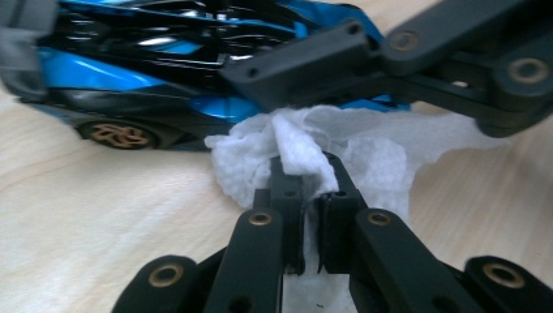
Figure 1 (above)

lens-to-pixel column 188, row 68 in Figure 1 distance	3.5 inches
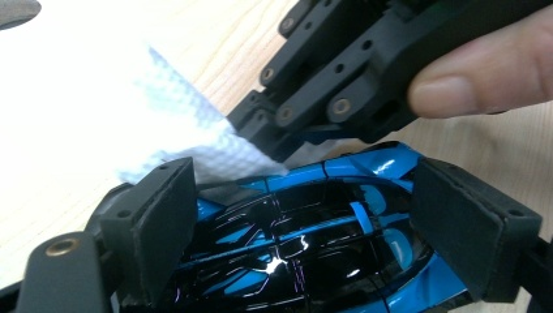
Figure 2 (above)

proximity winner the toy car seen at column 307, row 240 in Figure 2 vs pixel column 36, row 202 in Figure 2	the toy car seen at column 307, row 240 in Figure 2
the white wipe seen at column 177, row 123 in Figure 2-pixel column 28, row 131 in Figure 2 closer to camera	the white wipe seen at column 177, row 123 in Figure 2
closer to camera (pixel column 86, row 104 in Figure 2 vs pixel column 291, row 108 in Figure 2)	pixel column 291, row 108 in Figure 2
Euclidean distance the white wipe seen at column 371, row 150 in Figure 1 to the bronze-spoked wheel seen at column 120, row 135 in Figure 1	3.4 inches
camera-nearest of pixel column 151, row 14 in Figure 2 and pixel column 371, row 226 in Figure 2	pixel column 371, row 226 in Figure 2
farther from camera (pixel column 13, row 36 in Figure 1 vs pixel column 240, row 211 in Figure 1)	pixel column 240, row 211 in Figure 1
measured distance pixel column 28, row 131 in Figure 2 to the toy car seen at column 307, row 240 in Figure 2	6.3 inches
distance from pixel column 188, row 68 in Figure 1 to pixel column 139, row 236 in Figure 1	2.3 inches
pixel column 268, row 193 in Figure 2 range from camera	4.1 inches
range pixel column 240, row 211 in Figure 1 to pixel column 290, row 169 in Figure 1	1.7 inches
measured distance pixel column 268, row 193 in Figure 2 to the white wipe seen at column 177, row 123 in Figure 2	1.7 inches
